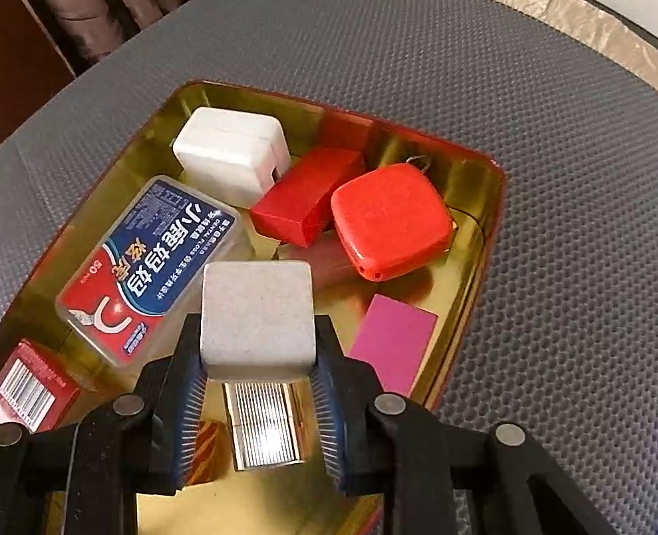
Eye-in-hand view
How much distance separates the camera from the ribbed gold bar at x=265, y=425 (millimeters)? 136 mm
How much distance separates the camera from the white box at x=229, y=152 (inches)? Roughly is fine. 7 in
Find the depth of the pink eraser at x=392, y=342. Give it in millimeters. 158 mm
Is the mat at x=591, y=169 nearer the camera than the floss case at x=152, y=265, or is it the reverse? The floss case
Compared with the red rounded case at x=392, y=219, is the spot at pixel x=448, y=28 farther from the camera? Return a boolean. True
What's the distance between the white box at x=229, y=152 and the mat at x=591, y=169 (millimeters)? 218 mm
